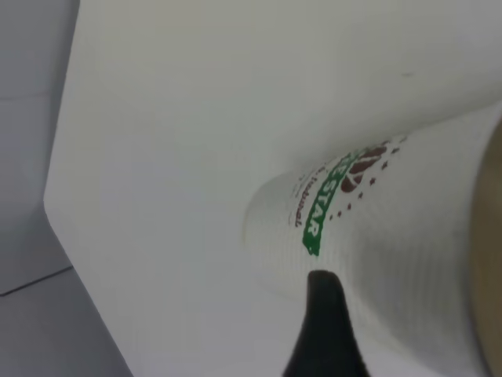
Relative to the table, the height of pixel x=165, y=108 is 0 millimetres.
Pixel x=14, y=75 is 19 millimetres above the table.
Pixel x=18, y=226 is 16 millimetres above the table.
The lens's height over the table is 198 millimetres.
